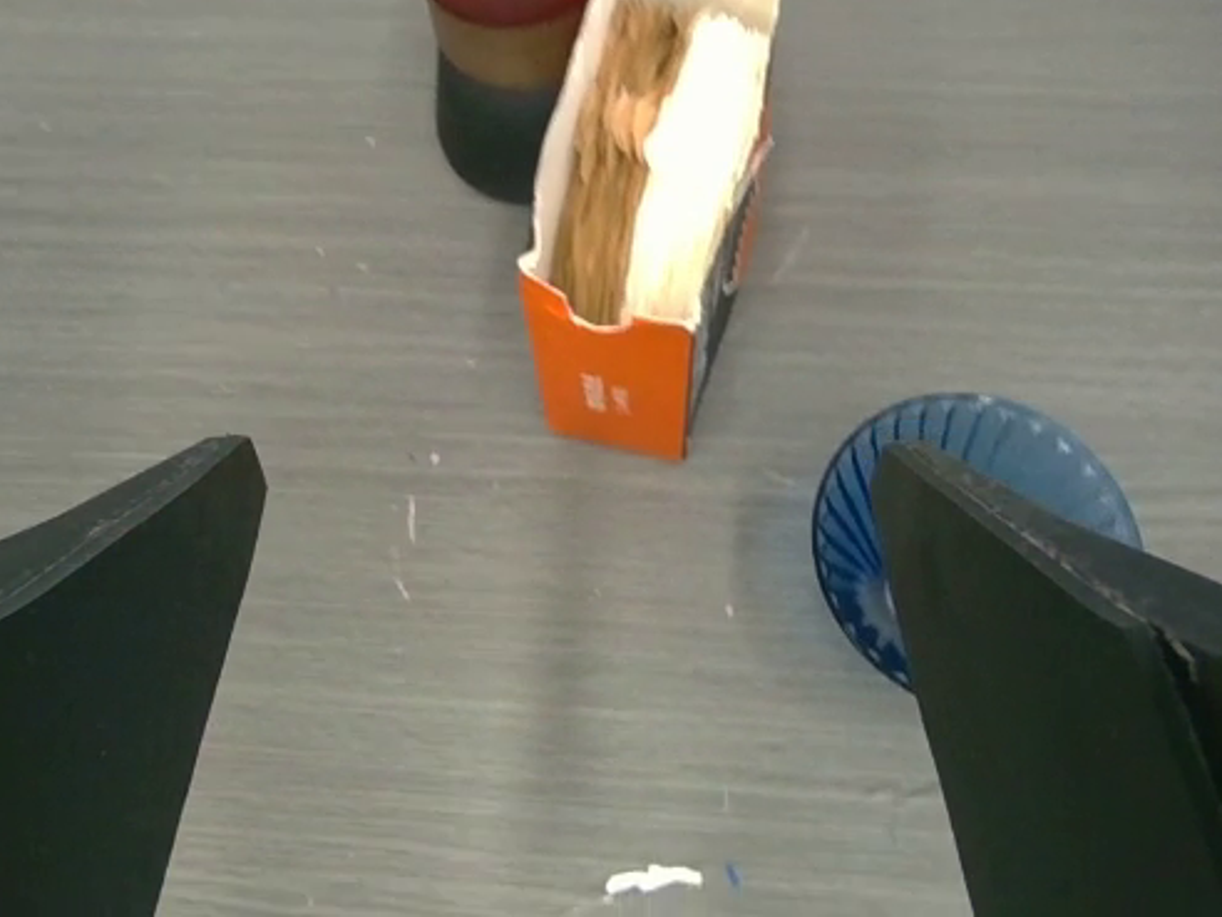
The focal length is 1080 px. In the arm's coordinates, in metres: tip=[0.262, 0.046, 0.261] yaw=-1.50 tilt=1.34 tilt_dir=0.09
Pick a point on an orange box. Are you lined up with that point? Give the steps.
Orange box: at (619, 371)
Spot straight below the gripper: (616, 710)
Error right in the picture: about 0.005 m
Error up in the picture: about 0.086 m
Picture right, in the arm's axes = (cos(yaw), sin(yaw)) = (cos(-1.50), sin(-1.50)) = (0.071, -0.997)
Picture up, in the arm's axes = (-sin(yaw), cos(yaw)) = (0.997, 0.071)
Move = error right * picture right + error up * picture up = 0.005 * (0.071, -0.997) + 0.086 * (0.997, 0.071) = (0.086, 0.001) m
New position = tip + move = (0.262, 0.046) + (0.086, 0.001) = (0.348, 0.047) m
Distance to move = sqrt(0.086^2 + 0.001^2) = 0.086 m
Lined up (within 0.02 m)? 0.086 >= 0.02, so no
